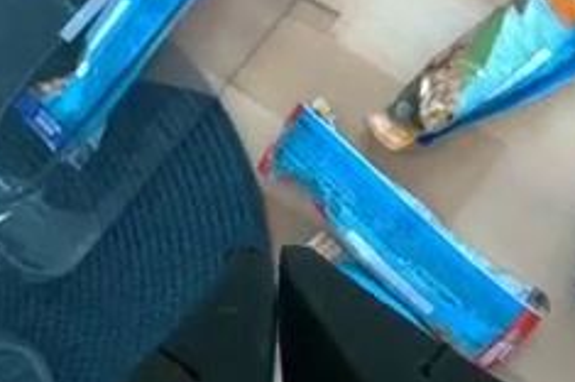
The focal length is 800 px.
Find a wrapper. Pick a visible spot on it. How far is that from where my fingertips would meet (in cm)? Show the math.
Where the fingertips would meet: pixel (290, 290), depth ≈ 10.9 cm
Wrapper: pixel (551, 33), depth ≈ 31.9 cm
Ahead = object depth − fingertip depth = 31.9 − 10.9 = 21.0 cm
Right of the fingertips ≈ 12.6 cm
Down from the fingertips ≈ -6.8 cm
Distance = √(ahead² + right² + down²) = √(21.0² + 12.6² + (-6.8)²) = 25.4 cm
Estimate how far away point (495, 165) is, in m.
0.326
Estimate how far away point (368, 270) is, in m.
0.317
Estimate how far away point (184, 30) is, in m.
0.392
